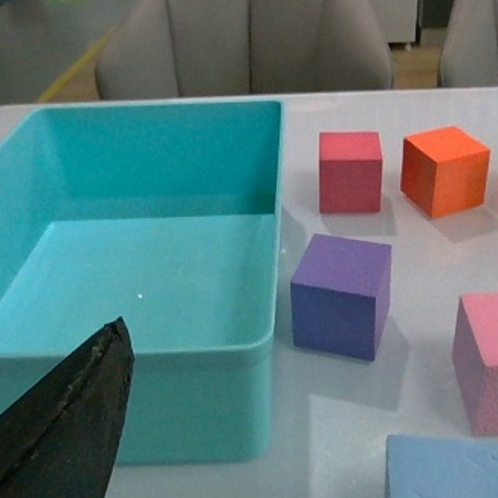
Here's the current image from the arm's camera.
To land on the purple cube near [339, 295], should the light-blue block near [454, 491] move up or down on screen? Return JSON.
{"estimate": "up"}
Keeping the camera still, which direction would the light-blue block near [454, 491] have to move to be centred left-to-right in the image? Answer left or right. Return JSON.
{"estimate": "left"}
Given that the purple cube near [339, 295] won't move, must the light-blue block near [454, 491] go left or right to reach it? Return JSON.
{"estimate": "left"}
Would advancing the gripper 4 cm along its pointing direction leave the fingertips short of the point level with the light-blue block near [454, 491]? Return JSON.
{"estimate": true}
